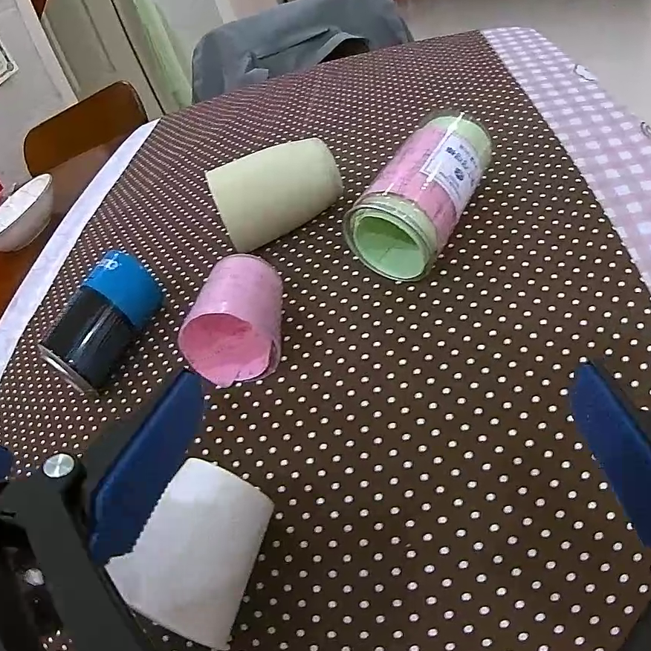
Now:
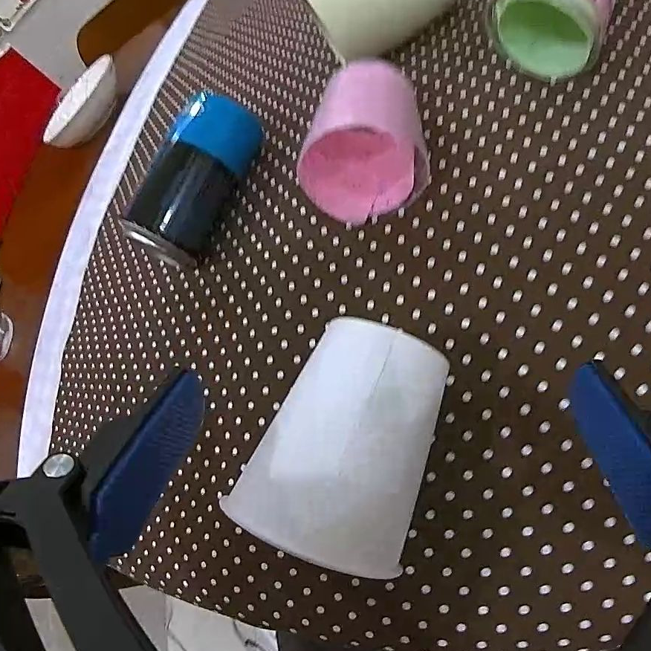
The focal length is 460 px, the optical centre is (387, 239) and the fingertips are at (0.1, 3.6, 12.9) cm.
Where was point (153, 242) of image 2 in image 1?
[64, 369]
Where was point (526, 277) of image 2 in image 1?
[345, 445]
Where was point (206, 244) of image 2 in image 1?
[107, 380]
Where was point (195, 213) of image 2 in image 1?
[100, 353]
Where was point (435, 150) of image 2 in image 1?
[292, 334]
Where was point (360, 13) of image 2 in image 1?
[249, 207]
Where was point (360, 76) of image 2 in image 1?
[237, 270]
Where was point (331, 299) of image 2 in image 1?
[198, 442]
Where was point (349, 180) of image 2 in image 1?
[221, 350]
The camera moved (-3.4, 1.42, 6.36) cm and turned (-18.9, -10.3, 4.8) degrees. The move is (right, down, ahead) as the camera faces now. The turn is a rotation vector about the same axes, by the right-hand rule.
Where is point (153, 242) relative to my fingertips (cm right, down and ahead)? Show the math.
In image 1: (64, 369)
Lens distortion: too large to triangulate
Depth by eye ≈ 26.4 cm
Right of the camera ≈ -14.8 cm
Down from the camera ≈ 0.2 cm
From the fingertips = (right, down, depth) - fingertips = (-14.8, 0.2, 26.4) - (0.1, 3.6, 12.9) = (-14.9, -3.4, 13.5) cm
Between the fingers? no
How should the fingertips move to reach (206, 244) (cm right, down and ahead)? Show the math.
In image 1: (107, 380)
Lens distortion: too large to triangulate
Depth by eye ≈ 29.3 cm
Right of the camera ≈ -12.2 cm
Down from the camera ≈ 0.4 cm
From the fingertips = (right, down, depth) - fingertips = (-12.2, 0.4, 29.3) - (0.1, 3.6, 12.9) = (-12.3, -3.2, 16.4) cm
Between the fingers? no
